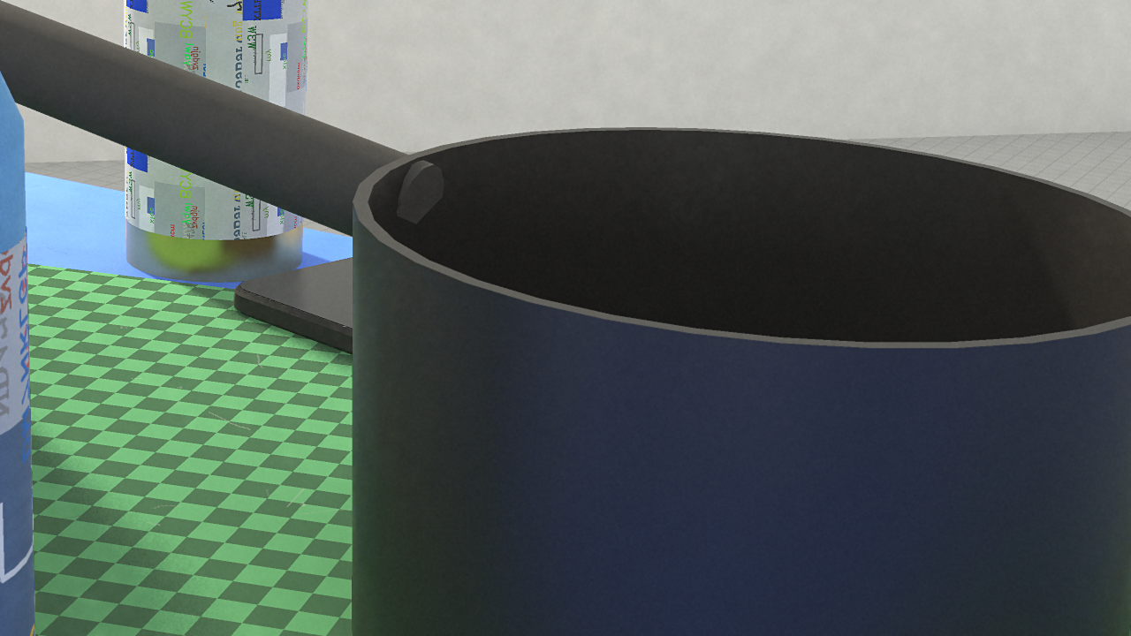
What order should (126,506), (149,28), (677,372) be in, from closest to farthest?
(677,372), (126,506), (149,28)

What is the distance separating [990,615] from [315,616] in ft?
0.503

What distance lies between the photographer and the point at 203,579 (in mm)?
441

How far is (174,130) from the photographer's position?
44.5 cm

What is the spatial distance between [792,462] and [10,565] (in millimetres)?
130

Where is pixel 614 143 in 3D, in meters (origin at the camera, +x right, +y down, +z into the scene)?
(0.012, -0.042, 0.475)

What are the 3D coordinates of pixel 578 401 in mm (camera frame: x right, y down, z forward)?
(2, 14, 335)

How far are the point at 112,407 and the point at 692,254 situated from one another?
0.557 feet

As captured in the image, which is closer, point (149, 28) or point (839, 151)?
point (839, 151)

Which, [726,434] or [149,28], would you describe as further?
[149,28]

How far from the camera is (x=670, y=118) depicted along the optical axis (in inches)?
165.10

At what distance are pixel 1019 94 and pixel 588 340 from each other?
171.08 inches

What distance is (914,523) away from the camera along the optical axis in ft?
1.098

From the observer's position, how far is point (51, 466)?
0.498 meters

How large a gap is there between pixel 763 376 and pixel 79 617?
0.176 meters

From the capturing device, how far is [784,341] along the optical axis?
32.3 centimetres

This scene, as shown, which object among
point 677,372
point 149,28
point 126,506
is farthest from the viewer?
point 149,28

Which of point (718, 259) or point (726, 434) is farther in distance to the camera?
point (718, 259)

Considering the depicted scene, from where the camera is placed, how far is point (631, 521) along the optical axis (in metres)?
0.338

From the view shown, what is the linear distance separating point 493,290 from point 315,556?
139 millimetres

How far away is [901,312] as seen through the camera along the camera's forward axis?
480mm

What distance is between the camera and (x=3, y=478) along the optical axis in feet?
1.034

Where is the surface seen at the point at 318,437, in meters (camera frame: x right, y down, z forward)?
(-0.067, 0.032, 0.529)
